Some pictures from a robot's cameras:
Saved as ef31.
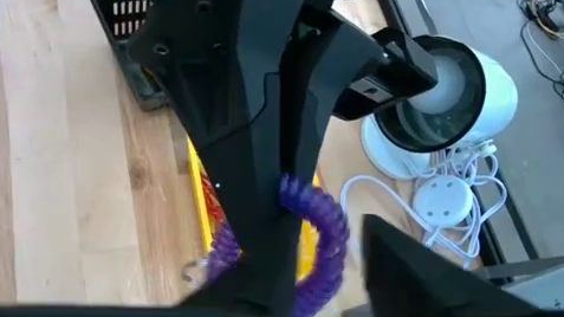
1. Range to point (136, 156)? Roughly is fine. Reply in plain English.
I'd say 36 centimetres.
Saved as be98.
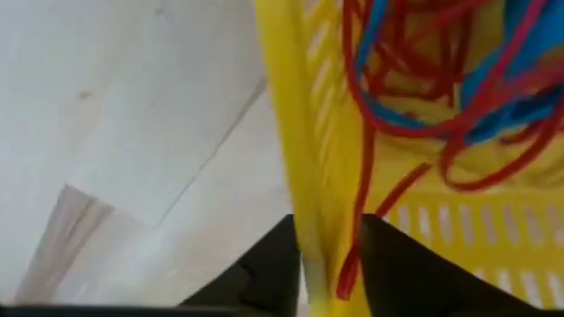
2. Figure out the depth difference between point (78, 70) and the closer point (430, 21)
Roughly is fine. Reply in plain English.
My estimate is 3 centimetres.
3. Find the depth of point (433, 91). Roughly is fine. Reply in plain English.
Roughly 11 centimetres.
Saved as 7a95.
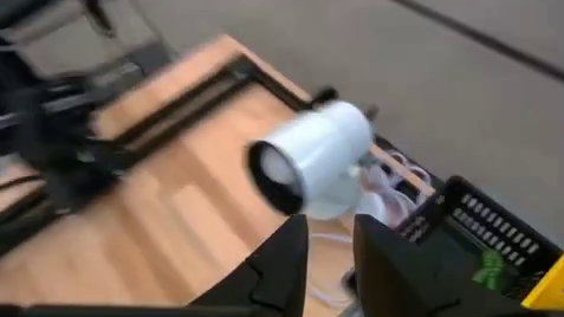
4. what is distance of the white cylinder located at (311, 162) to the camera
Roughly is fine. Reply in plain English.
Looks like 45 centimetres.
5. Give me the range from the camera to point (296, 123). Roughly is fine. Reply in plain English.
Estimated at 48 centimetres.
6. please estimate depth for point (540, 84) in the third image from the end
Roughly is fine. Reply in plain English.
Close to 250 centimetres.
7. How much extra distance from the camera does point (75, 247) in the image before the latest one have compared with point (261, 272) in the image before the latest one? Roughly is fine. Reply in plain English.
by 12 centimetres
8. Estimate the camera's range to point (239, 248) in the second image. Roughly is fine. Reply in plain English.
Somewhere near 18 centimetres.
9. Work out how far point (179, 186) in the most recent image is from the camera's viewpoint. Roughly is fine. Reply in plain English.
It's about 66 centimetres away.
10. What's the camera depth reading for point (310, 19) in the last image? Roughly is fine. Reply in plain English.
Point (310, 19) in the last image sits about 211 centimetres away.
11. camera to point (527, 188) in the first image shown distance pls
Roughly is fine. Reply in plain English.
199 centimetres or so.
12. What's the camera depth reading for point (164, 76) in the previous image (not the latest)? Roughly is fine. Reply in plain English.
Somewhere near 13 centimetres.
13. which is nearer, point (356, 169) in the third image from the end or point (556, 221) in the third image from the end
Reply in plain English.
Point (356, 169) in the third image from the end is closest.
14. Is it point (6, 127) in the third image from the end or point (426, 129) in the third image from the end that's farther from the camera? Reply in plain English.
That's point (426, 129) in the third image from the end.
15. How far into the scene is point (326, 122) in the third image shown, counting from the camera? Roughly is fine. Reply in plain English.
Somewhere near 48 centimetres.
